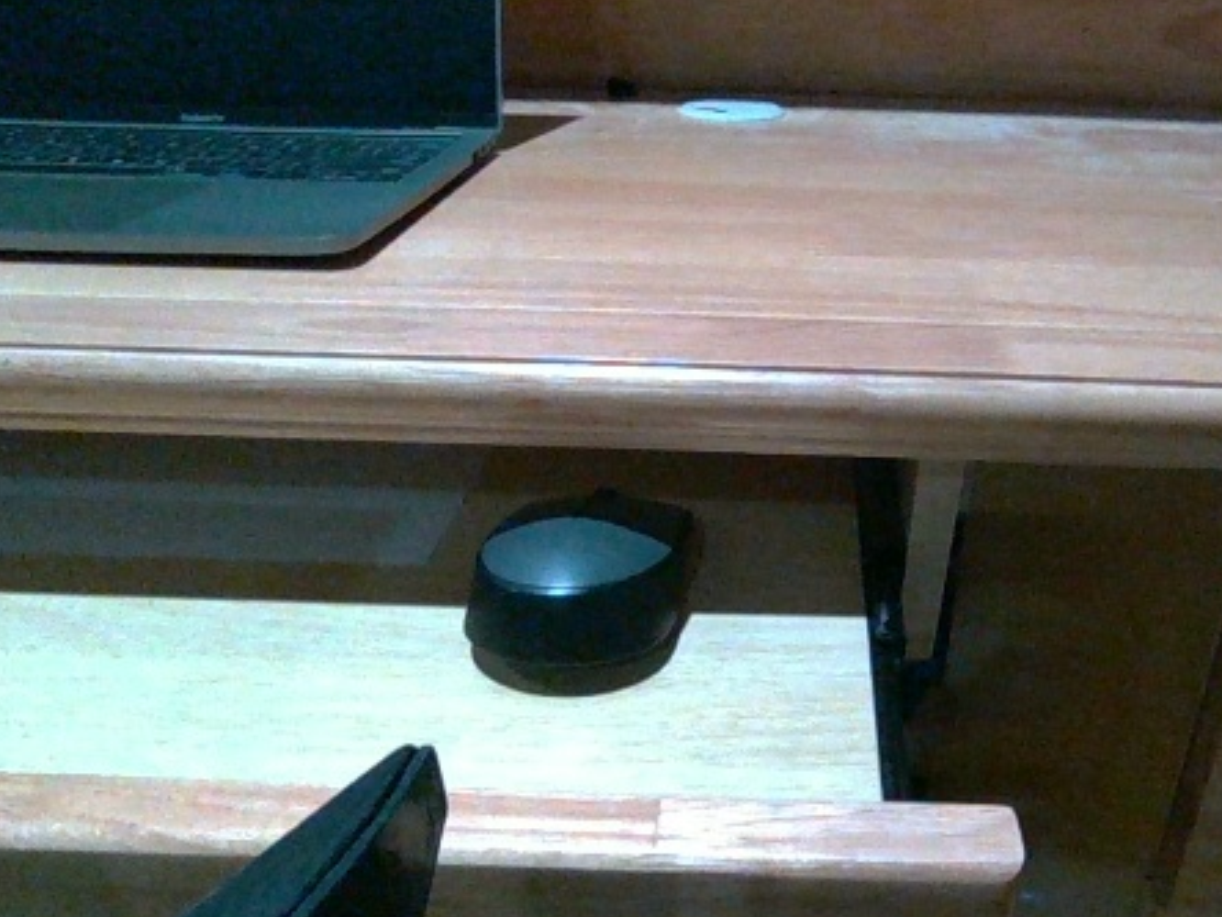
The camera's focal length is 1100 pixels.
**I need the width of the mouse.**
2.5 inches

